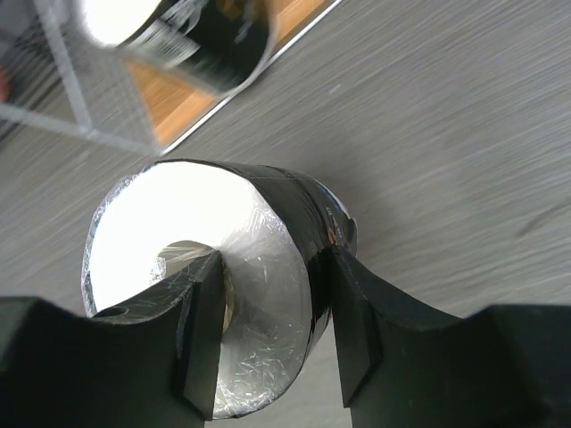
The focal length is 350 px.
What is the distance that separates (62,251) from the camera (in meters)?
0.407

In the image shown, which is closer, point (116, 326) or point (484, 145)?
point (116, 326)

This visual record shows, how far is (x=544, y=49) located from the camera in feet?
0.688

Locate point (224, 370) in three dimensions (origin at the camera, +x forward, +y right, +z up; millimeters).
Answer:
(128, -23, -58)

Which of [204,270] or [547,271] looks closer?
[204,270]

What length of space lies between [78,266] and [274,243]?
362mm

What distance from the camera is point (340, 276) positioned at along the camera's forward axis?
0.119m

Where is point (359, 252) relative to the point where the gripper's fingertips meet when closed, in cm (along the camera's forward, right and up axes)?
(10.5, 5.6, -1.1)

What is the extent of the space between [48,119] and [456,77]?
0.457 meters

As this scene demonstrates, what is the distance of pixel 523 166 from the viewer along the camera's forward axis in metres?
0.212

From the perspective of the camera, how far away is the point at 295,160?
280 millimetres

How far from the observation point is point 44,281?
42.0 cm

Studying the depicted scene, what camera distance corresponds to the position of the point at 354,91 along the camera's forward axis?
0.261 metres

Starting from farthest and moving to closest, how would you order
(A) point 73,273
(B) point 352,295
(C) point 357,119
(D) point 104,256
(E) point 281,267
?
1. (A) point 73,273
2. (C) point 357,119
3. (D) point 104,256
4. (E) point 281,267
5. (B) point 352,295

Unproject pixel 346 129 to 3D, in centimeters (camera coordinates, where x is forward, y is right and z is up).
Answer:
(26.2, 4.5, 6.3)

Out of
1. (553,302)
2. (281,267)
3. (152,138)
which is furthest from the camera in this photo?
(152,138)

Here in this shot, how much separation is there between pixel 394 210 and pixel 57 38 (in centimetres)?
45.4

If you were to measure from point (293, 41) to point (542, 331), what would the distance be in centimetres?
29.2

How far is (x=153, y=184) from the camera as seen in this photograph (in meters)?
0.129

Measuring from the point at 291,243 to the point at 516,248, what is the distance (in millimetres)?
169

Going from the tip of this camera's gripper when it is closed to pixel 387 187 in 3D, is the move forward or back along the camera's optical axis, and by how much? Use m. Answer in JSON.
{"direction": "forward", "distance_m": 0.098}

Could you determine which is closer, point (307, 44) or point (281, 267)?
point (281, 267)

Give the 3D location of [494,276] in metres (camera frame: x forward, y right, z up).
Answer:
(0.217, 0.130, -0.040)

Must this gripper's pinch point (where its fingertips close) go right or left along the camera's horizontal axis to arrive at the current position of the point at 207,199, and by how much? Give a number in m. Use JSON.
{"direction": "left", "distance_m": 0.025}

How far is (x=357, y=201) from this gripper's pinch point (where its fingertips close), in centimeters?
12.3

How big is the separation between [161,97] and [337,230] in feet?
0.799

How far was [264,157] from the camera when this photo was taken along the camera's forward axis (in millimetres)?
292
